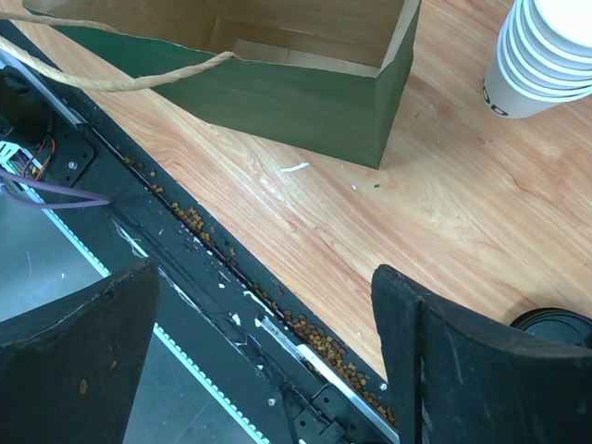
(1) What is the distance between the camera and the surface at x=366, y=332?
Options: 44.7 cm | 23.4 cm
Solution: 44.7 cm
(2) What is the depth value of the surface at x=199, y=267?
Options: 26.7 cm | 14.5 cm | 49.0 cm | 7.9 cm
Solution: 49.0 cm
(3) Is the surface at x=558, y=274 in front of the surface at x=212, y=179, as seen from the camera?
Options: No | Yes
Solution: Yes
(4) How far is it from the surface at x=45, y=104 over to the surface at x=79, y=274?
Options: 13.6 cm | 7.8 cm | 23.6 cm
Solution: 23.6 cm
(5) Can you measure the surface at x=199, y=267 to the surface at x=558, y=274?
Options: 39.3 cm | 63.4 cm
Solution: 39.3 cm
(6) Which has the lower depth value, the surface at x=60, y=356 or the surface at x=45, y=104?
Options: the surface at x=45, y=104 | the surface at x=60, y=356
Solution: the surface at x=60, y=356
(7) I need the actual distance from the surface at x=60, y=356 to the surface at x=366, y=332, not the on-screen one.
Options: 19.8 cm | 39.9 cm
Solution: 39.9 cm
